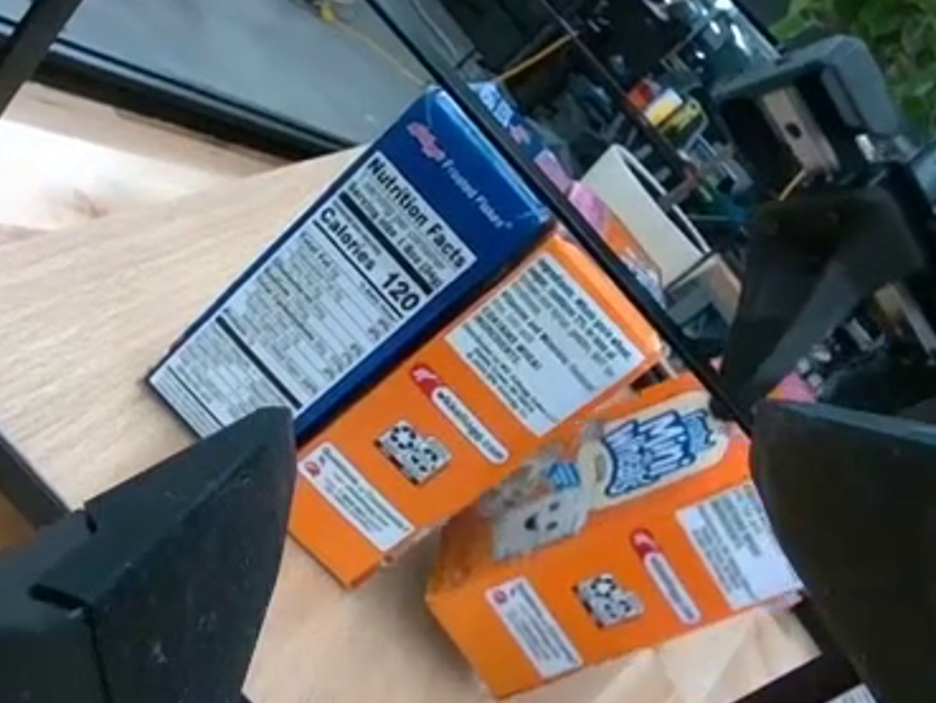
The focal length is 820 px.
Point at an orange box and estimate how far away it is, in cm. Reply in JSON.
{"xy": [549, 346], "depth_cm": 19.4}
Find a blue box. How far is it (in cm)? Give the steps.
Location: (419, 227)
Edge pixels: (287, 230), (407, 350)
Size in the image = sqrt((407 - 287)^2 + (350 - 230)^2) = 170 px
Actual size ≈ 4.2 cm
Distance from the camera = focal length * actual size / size in the image = 820 * 4.2 / 170 = 20.3 cm
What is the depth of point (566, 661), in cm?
24.0
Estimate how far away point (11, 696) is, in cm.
5.2
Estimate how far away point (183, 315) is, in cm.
26.8
